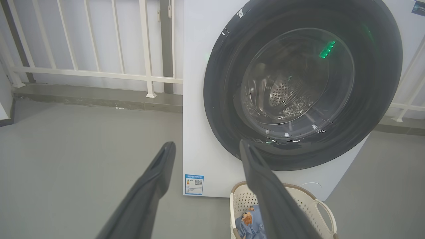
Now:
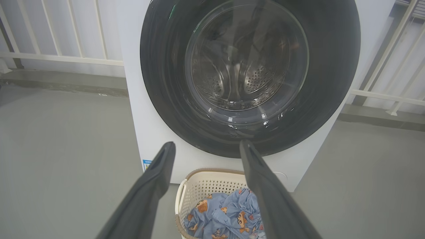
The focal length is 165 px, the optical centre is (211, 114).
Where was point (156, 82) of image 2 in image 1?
[214, 99]
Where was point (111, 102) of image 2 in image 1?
[128, 116]
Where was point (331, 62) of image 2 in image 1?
[375, 79]
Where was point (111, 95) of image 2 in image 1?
[126, 109]
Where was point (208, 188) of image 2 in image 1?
[247, 200]
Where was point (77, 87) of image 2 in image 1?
[92, 101]
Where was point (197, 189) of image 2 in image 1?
[237, 202]
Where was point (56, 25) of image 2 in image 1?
[74, 40]
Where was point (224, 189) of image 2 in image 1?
hidden
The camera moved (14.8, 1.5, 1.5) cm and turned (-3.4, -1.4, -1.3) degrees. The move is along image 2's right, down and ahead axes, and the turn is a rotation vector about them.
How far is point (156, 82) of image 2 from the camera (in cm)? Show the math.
In image 1: (214, 99)
Lens distortion: small
Corrected for the turn = (214, 99) rotated by (3.4, 1.4, 1.3) degrees = (219, 89)
Disparity in x = 219 - 156 = 63 px
Pixels from centre = 219 - 211 = 8 px
Depth = (focal length × move right - pixels from centre × move ahead) / disparity = (165 × 14.8 - 8 × 1.5) / 63 = (2442 - 12) / 63 = 2430 / 63 = 38.6 cm
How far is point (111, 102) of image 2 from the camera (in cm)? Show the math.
In image 1: (128, 116)
Lens distortion: small
Corrected for the turn = (128, 116) rotated by (3.4, 1.4, 1.3) degrees = (133, 104)
Disparity in x = 133 - 111 = 22 px
Pixels from centre = 133 - 211 = -78 px
Depth = (focal length × move right - pixels from centre × move ahead) / disparity = (165 × 14.8 - (-78) × 1.5) / 22 = (2442 - (-117)) / 22 = 2559 / 22 = 116.3 cm
